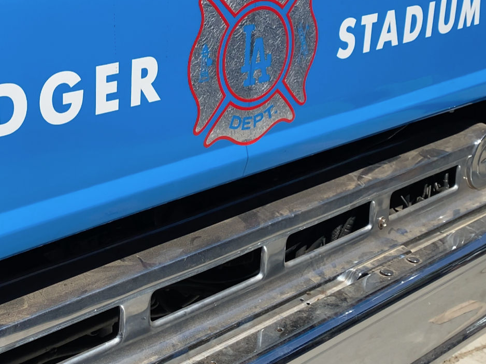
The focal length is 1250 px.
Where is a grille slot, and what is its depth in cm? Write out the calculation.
Pixel: (204, 285)
Edges: (149, 309), (262, 258)
Size in pixels = √((262 - 149)² + (309 - 258)²) = 124 px
True size ≈ 19.7 cm
Depth = focal length · true size / size in pixels = 1250 · 19.7 / 124 = 198.6 cm
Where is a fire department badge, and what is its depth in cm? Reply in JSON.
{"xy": [252, 51], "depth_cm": 175.9}
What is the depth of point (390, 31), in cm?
194.0
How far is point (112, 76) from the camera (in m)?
1.638
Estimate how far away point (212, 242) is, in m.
1.822
